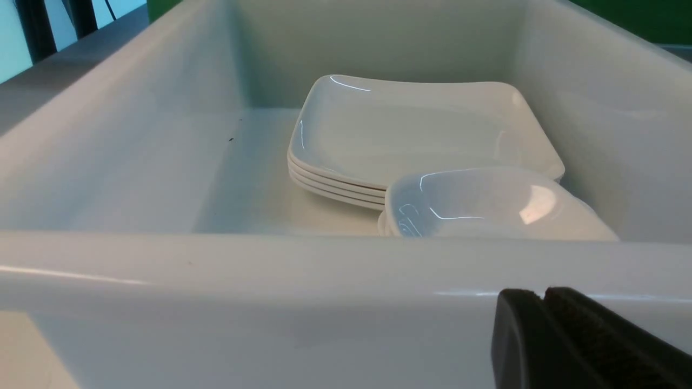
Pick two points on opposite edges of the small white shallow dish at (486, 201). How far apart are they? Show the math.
True span ≈ 12.2 cm
Edge pixels: (385, 200), (585, 204)
Apparent span = √((585 - 385)² + (204 - 200)²) = 200 px
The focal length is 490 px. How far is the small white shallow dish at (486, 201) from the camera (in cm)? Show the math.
Distance from the camera = focal length × true span / apparent span = 490 × 12.2 / 200 = 29.9 cm
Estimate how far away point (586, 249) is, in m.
0.158
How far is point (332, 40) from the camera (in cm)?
57.6
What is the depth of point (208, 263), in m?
0.156
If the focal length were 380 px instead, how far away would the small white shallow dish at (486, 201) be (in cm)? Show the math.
Distance from the camera = focal length × true span / apparent span = 380 × 12.2 / 200 = 23.2 cm
